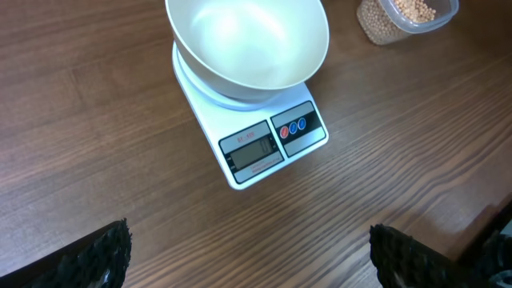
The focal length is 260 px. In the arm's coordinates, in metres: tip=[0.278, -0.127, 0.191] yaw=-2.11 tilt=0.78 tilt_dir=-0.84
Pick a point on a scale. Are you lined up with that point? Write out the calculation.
Scale: pixel (262, 134)
Spot straight below the gripper: (201, 224)
Offset right in the picture ≈ 0.063 m
Offset up in the picture ≈ 0.104 m
Picture right, in the arm's axes = (cos(yaw), sin(yaw)) = (cos(-2.11), sin(-2.11)) = (-0.513, -0.858)
Picture up, in the arm's axes = (-sin(yaw), cos(yaw)) = (0.858, -0.513)
Move = offset right × picture right + offset up × picture up = 0.063 × (-0.513, -0.858) + 0.104 × (0.858, -0.513) = (0.057, -0.107) m
Target = tip + move = (0.278, -0.127) + (0.057, -0.107) = (0.335, -0.234) m
Length of the move = √(0.057² + (-0.107)²) = 0.121 m
Lined up (within 0.02 m)? 0.121 ≥ 0.02, so no
